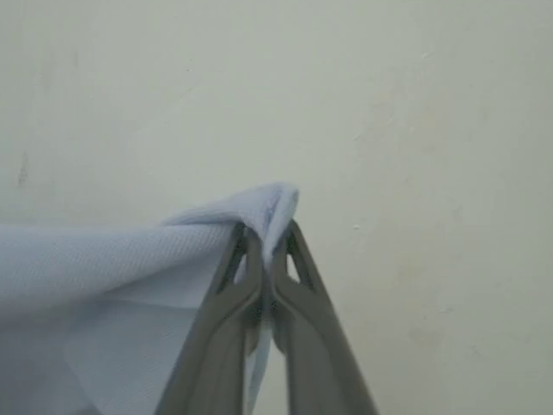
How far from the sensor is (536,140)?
0.737 feet

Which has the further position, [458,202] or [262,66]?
[458,202]

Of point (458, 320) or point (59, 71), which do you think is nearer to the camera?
point (59, 71)

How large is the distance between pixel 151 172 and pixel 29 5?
11.1 centimetres

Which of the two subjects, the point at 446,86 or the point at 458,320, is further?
the point at 458,320

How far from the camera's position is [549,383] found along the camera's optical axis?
1.019 feet

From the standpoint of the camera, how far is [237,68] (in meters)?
0.219

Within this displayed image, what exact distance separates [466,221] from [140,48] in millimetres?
209

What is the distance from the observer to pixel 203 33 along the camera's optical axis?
213mm

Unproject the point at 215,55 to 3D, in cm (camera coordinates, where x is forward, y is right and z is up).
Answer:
(21.7, -3.2, 8.0)

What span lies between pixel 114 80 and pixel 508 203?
0.233 m

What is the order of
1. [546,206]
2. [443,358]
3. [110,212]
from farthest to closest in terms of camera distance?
[443,358] > [110,212] > [546,206]

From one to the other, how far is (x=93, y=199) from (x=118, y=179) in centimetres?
2.4

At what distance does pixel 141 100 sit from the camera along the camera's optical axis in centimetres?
23.2

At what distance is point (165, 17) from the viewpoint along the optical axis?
211 millimetres

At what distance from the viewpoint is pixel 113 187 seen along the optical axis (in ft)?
0.854

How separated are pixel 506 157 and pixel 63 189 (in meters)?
0.262

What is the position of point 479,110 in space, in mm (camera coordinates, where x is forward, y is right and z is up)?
(220, 106, 51)

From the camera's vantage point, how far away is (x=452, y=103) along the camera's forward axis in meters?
0.219

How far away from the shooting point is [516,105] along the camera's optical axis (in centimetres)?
21.7

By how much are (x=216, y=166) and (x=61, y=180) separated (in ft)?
0.330

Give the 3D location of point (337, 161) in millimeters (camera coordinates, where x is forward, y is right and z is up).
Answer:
(240, 34, 26)

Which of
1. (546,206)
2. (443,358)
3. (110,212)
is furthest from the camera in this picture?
(443,358)
